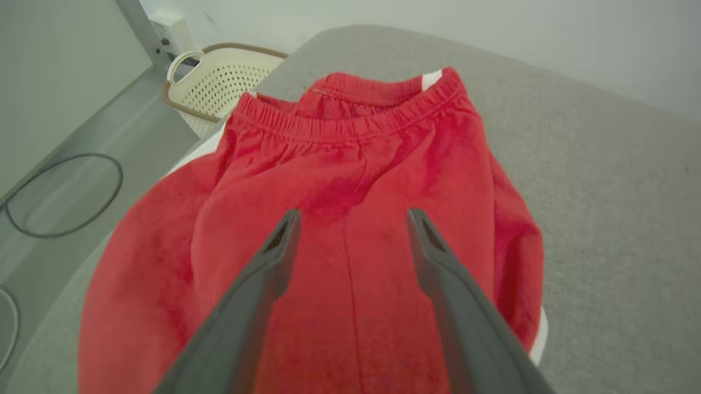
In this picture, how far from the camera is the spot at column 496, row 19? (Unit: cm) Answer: 35.3 cm
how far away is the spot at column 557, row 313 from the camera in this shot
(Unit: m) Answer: 0.117 m
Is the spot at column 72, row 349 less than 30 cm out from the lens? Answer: yes
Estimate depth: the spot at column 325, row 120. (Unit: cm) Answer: 16.0 cm
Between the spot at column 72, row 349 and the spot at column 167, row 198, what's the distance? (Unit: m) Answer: 0.085 m
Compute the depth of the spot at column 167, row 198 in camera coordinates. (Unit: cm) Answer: 14.5 cm
